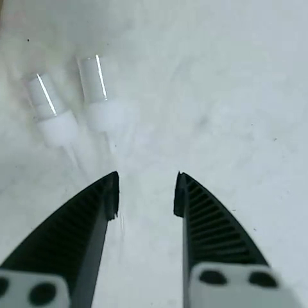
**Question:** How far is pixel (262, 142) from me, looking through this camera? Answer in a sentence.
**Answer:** It's roughly 24.4 centimetres from the lens.

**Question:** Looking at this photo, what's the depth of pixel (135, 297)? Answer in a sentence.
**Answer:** Pixel (135, 297) sits about 27.3 centimetres away.

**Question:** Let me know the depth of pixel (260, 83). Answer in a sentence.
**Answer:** I'd say 22.8 centimetres.

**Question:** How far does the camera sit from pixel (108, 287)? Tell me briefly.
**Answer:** About 26.6 centimetres from the camera.

